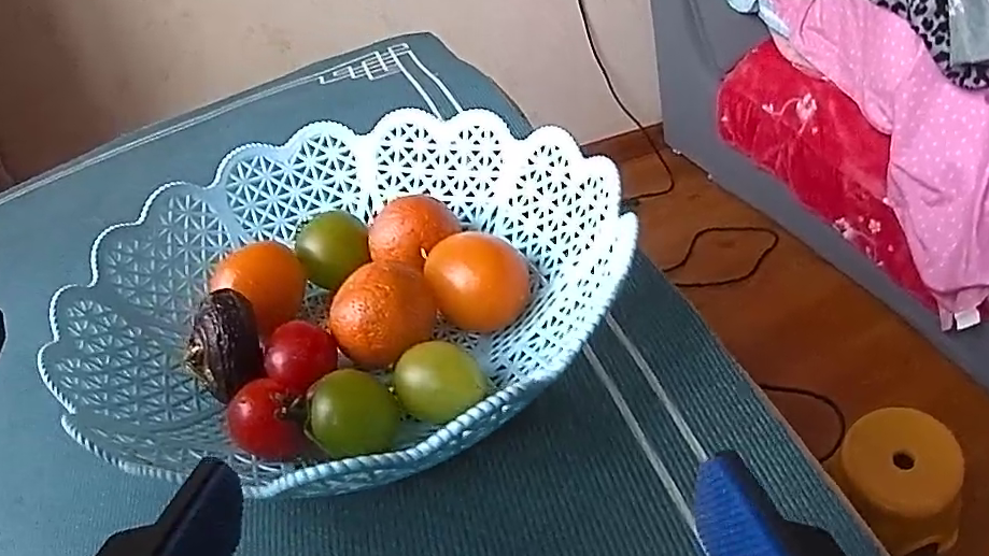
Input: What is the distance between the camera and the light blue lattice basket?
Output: Close to 8.6 inches.
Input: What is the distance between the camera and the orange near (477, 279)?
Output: Close to 9.2 inches.
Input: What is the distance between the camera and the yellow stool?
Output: Close to 29.3 inches.
